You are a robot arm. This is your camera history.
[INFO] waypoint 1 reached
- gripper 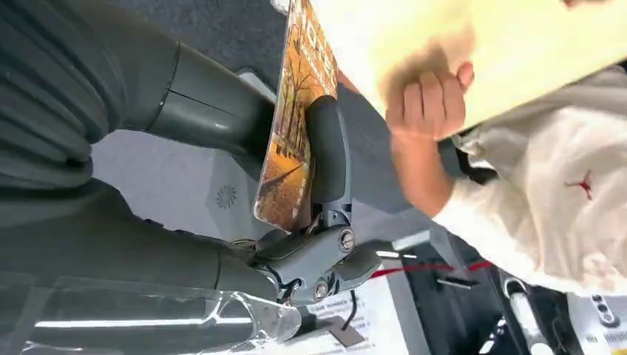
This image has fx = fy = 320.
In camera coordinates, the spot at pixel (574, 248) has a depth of 61 centimetres.
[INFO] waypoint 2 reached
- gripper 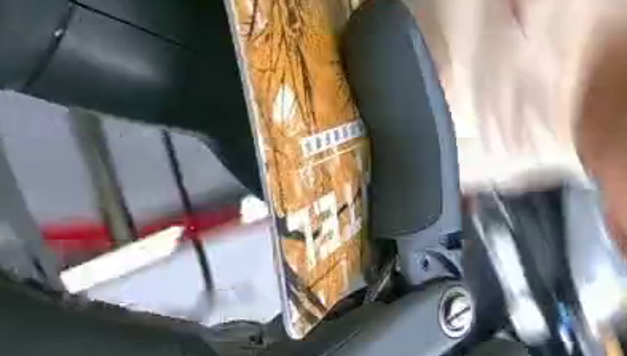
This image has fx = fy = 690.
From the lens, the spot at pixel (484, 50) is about 78 centimetres away.
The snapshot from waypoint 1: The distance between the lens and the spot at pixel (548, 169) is 63 centimetres.
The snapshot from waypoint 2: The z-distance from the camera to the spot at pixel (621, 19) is 74 centimetres.
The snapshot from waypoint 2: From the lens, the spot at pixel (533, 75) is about 75 centimetres away.
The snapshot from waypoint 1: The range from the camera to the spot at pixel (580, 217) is 60 centimetres.
